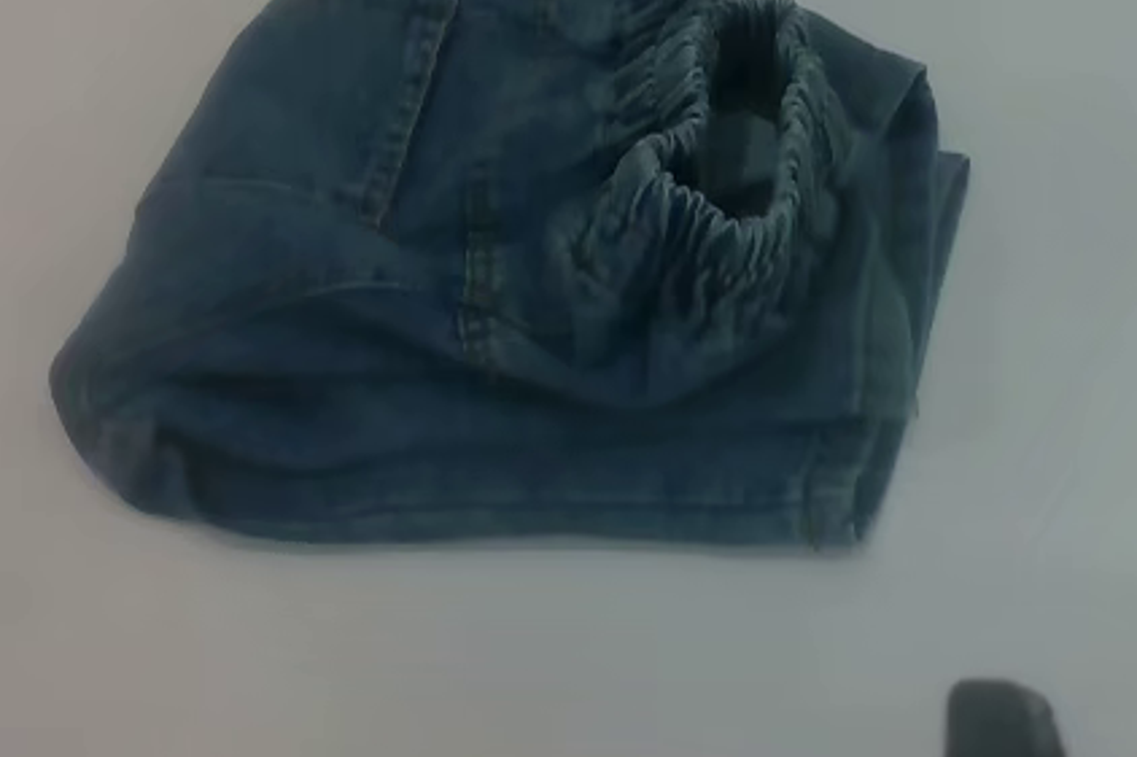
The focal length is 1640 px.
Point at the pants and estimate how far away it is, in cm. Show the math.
Location: (507, 259)
Endpoints: (130, 234), (949, 246)
Span in pixels = √((949 − 130)² + (246 − 234)²) = 819 px
Real span ≈ 27.5 cm
Distance from the camera = focal length × real span / span in pixels = 1640 × 27.5 / 819 = 55.1 cm
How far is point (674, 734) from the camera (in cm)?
45.7
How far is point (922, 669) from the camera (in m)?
0.471
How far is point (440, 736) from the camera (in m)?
0.458
